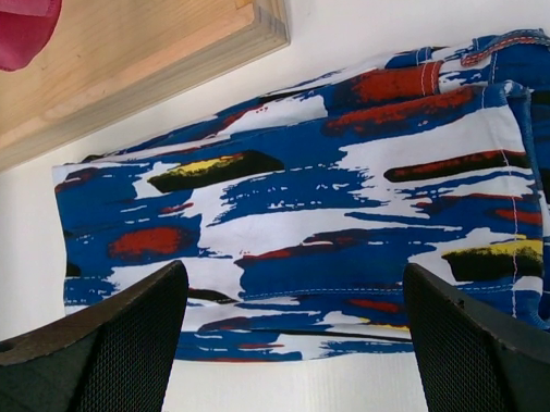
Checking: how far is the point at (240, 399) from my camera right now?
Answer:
393 mm
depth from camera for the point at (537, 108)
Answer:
221 mm
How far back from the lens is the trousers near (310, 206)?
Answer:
323 mm
